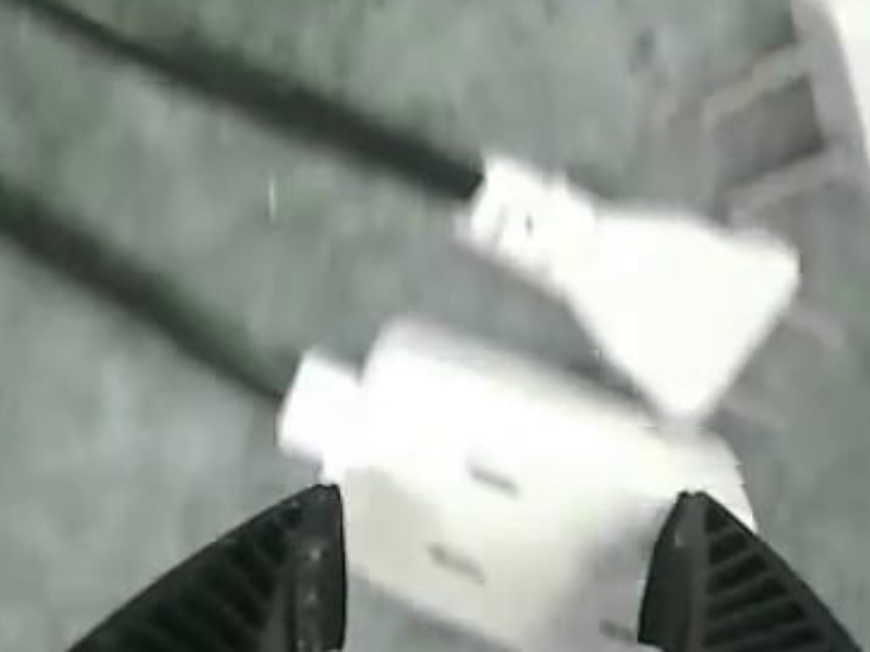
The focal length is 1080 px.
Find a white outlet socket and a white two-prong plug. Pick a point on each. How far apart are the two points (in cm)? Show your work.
White outlet socket: at (516, 506), depth ~ 12.6 cm
White two-prong plug: at (648, 279), depth ~ 13.1 cm
Offset across the image ~ 3.1 cm
Depth offset = 13.1 - 12.6 = 0.5 cm
Distance = sqrt(offset across the image**2 + depth offset**2) = sqrt(3.1**2 + 0.5**2) = 3.1 cm
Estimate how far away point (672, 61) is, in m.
0.128
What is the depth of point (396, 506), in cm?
12.9
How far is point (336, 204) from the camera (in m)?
0.133
